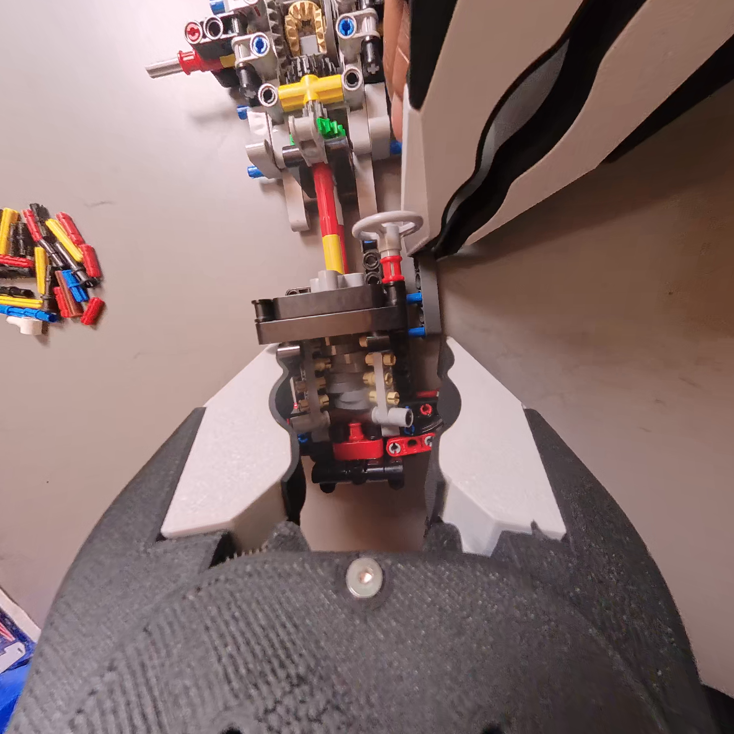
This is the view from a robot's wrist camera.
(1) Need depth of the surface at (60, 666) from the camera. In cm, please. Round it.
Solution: The surface at (60, 666) sits about 4 cm away.
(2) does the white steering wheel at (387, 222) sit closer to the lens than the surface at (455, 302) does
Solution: Yes
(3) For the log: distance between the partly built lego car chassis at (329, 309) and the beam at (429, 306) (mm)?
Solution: That's roughly 56 mm.
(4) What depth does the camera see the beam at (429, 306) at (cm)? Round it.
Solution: I'd estimate 14 cm.
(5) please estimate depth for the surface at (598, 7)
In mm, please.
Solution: Around 70 mm.
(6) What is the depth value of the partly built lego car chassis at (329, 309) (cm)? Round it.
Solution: Maybe 11 cm.
